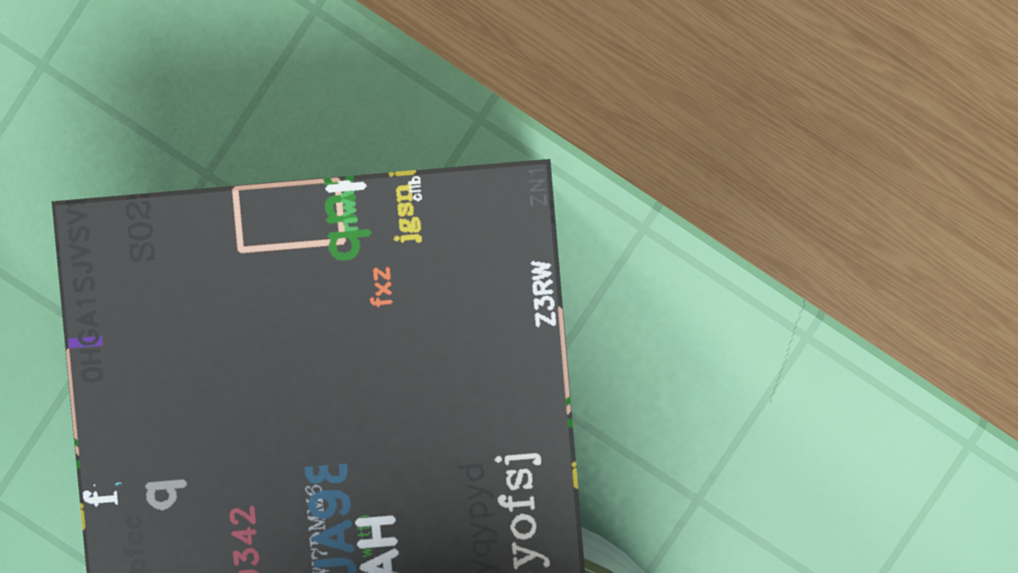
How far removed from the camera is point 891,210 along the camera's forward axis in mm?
1335

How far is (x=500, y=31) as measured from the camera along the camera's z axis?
1.331 meters

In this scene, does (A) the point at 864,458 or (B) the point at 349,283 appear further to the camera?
(A) the point at 864,458

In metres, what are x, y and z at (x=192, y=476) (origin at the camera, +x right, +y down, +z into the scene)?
(-0.051, 0.030, 0.295)

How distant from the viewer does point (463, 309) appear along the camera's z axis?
294 mm

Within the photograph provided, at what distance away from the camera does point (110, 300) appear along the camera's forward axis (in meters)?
0.294

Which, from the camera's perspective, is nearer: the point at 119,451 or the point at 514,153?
the point at 119,451

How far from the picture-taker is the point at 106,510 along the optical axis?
296 mm

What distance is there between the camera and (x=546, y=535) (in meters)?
0.296

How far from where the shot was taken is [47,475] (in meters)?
0.414

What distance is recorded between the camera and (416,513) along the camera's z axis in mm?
295

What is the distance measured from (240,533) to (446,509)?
33mm

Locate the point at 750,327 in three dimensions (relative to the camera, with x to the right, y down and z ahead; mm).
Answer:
(54, 9, 412)

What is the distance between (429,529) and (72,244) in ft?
0.238

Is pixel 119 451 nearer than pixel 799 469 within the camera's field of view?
Yes

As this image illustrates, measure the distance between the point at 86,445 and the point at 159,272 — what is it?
3.0 cm
